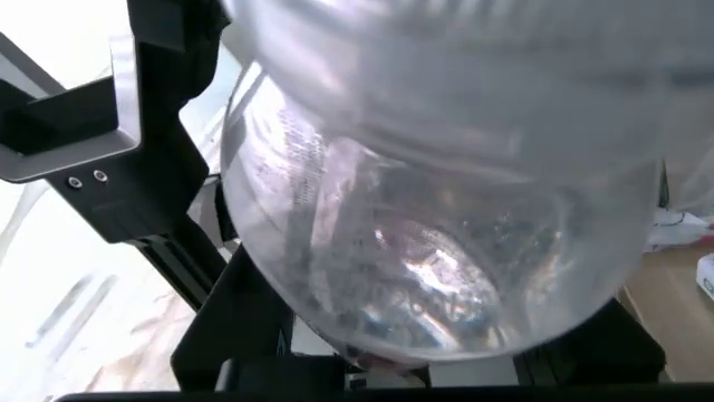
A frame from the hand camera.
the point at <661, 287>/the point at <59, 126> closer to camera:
the point at <59, 126>
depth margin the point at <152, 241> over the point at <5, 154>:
5.8 cm
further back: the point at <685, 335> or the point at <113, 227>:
the point at <685, 335>
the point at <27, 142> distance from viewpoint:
21.9 cm
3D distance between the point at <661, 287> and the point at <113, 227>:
70.3 cm
